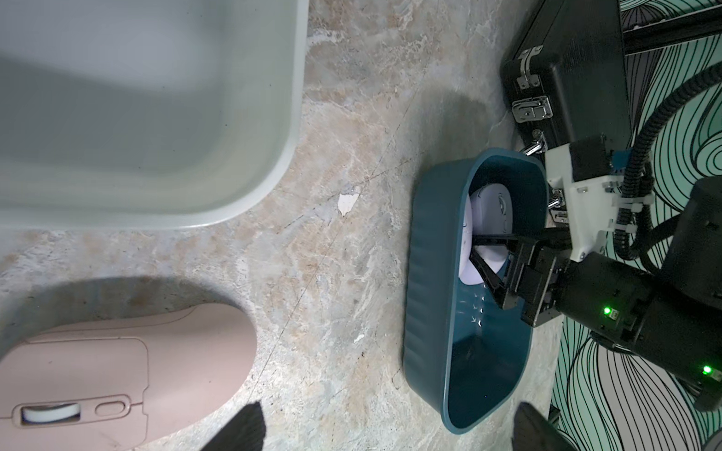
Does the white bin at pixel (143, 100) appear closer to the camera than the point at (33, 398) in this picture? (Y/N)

N

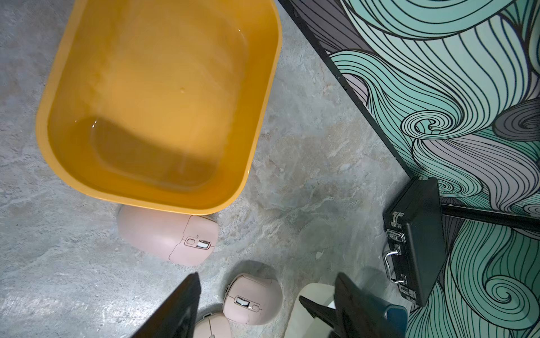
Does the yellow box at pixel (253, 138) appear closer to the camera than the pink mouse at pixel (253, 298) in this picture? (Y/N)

Y

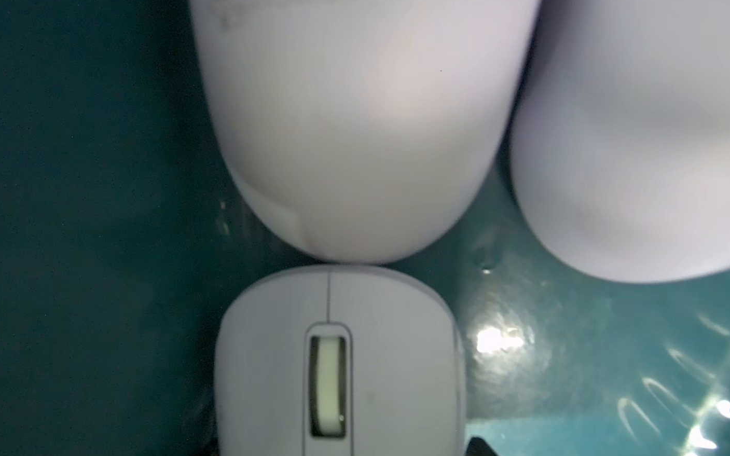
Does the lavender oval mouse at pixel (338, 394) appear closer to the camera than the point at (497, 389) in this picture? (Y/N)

Y

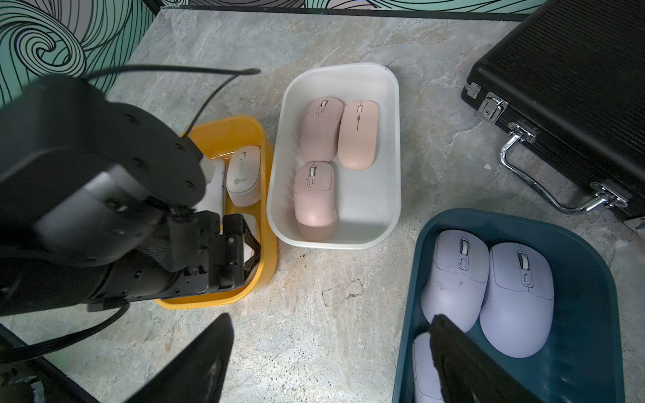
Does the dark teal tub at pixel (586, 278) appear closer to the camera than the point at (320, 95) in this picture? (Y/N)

Y

